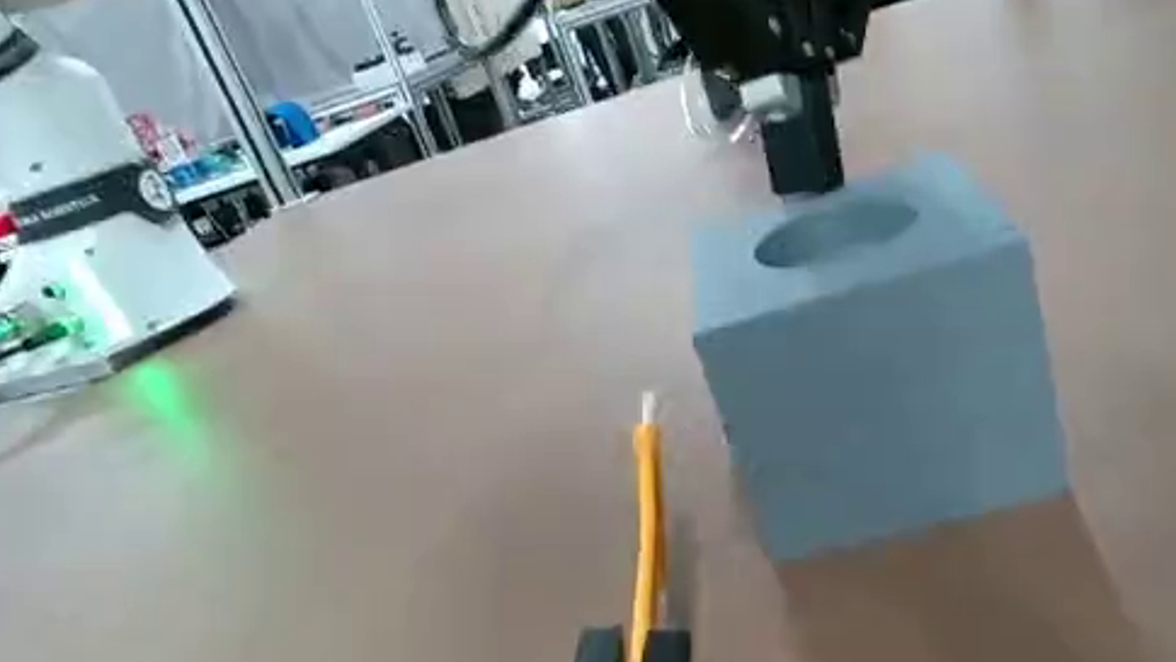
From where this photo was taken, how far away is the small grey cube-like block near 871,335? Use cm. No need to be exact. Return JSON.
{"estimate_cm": 24}
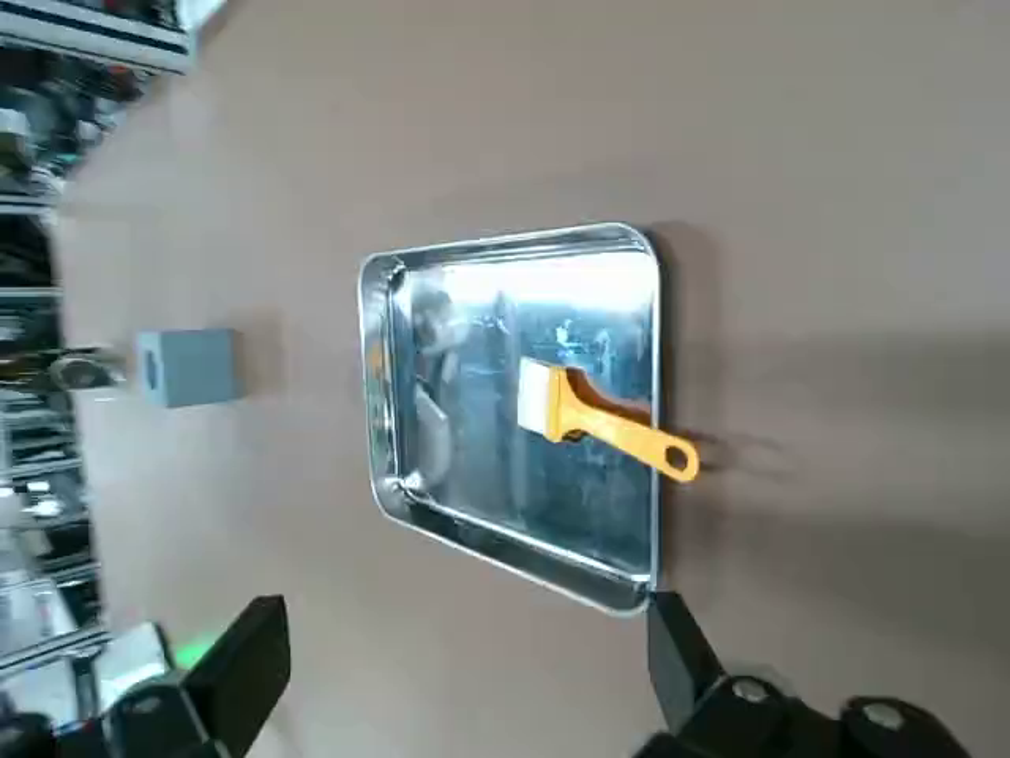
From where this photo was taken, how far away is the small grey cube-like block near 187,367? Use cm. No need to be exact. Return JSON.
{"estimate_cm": 71}
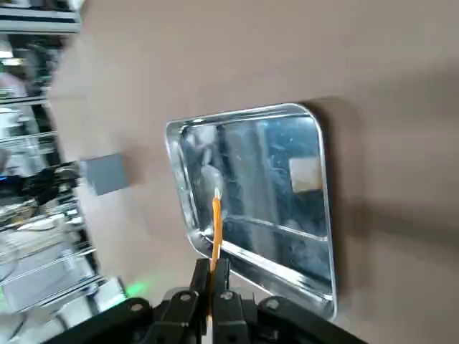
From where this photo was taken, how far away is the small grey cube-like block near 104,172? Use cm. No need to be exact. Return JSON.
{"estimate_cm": 69}
